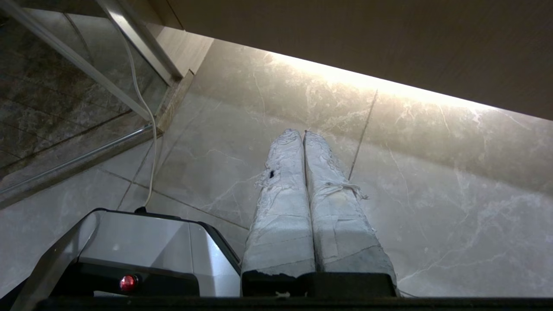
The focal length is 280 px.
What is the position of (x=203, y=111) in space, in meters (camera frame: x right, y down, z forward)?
(-0.211, -0.131, 0.808)

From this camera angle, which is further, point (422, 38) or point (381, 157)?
point (381, 157)

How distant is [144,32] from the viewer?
0.648 metres

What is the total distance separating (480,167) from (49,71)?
1307mm

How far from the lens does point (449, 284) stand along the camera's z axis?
0.597m

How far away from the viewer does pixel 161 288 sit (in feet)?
1.454

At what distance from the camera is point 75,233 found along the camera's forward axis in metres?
0.484

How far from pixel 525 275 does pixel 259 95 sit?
0.755 m

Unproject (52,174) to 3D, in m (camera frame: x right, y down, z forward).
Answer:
(-0.619, 0.050, 0.763)

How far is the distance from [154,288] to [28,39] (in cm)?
107.3

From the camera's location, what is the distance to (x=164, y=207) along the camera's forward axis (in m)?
0.726

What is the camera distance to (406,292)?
604 millimetres

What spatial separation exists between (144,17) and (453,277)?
90.1 centimetres

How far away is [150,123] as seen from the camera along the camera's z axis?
766 mm

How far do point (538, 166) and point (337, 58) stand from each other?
0.558 metres

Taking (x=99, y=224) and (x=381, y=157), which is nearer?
(x=99, y=224)

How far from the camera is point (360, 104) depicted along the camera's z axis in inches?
29.82

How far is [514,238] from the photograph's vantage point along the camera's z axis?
0.614m

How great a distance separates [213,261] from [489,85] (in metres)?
0.567

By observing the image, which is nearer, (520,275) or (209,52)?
(520,275)

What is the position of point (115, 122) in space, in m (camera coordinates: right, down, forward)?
(-0.470, -0.099, 0.810)
